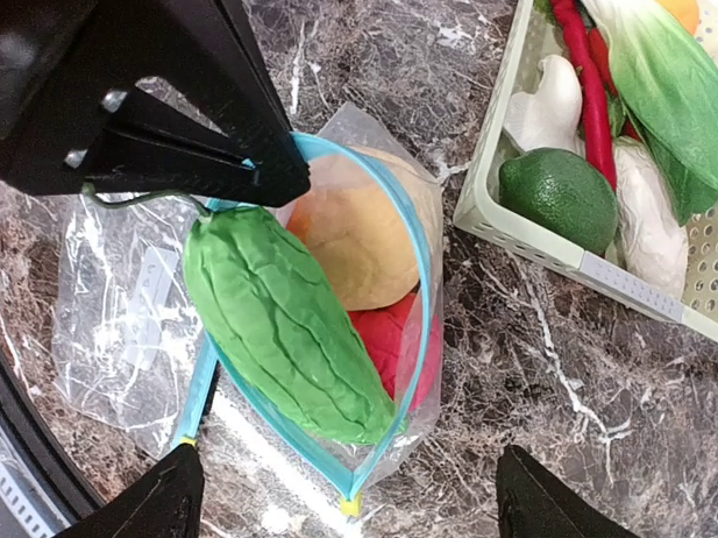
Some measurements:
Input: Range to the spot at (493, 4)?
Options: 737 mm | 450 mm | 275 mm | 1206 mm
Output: 275 mm
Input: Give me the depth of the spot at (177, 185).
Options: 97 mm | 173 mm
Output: 97 mm
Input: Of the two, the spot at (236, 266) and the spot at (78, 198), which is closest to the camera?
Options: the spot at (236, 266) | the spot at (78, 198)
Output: the spot at (236, 266)
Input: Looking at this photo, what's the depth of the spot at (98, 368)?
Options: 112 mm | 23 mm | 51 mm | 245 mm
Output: 245 mm
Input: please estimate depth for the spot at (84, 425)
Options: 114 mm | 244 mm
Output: 244 mm
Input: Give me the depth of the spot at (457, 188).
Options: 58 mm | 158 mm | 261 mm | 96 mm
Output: 261 mm
